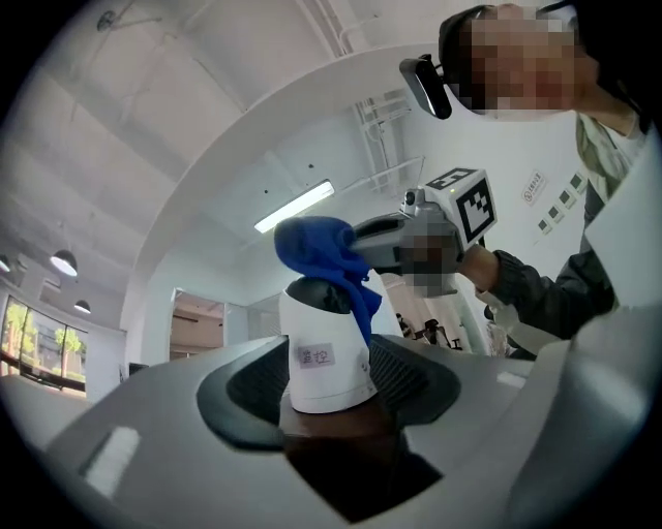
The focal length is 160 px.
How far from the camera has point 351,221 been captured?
267.1 centimetres

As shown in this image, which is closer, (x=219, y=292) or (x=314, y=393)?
(x=314, y=393)

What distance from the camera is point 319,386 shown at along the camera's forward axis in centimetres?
8.6

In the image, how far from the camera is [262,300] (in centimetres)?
273.0

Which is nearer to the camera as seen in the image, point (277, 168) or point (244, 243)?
point (277, 168)

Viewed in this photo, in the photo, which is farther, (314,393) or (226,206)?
(226,206)

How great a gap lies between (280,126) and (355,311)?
0.83 m

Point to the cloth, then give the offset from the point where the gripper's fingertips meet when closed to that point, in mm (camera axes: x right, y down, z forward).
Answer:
[323,255], offset (-16, -60, 30)

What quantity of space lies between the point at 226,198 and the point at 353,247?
2883 millimetres

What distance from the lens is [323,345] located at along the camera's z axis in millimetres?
100

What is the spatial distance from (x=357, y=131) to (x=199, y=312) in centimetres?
617.7

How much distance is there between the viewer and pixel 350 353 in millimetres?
101

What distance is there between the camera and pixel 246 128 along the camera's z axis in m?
0.52

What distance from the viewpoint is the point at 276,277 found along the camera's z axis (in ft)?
9.16

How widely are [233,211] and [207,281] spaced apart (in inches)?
51.31

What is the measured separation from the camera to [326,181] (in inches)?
66.97

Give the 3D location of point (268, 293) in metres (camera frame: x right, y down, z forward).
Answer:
(-1.164, 0.569, 2.726)

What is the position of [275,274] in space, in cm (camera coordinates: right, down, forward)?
(-105.3, 21.1, 283.3)
